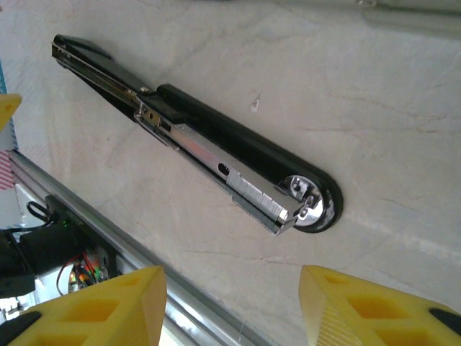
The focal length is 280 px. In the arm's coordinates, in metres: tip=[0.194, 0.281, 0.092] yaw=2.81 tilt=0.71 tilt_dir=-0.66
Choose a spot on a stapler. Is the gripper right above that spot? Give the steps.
Stapler: pixel (209, 151)
Where the gripper would land: (321, 213)
Offset right in the image ~ -0.060 m
Offset up in the image ~ 0.030 m
Image right, in the arm's axes = (cos(yaw), sin(yaw)) = (cos(2.81), sin(2.81)) = (-0.946, 0.326)
Image up, in the arm's axes = (-sin(yaw), cos(yaw)) = (-0.326, -0.946)
Move = offset right * image right + offset up * image up = -0.060 * (-0.946, 0.326) + 0.030 * (-0.326, -0.946) = (0.047, -0.048) m
New position = tip + move = (0.194, 0.281) + (0.047, -0.048) = (0.241, 0.233) m
Distance to move = sqrt(0.047**2 + (-0.048)**2) = 0.067 m
Lined up (within 0.02 m)? 0.067 >= 0.02, so no
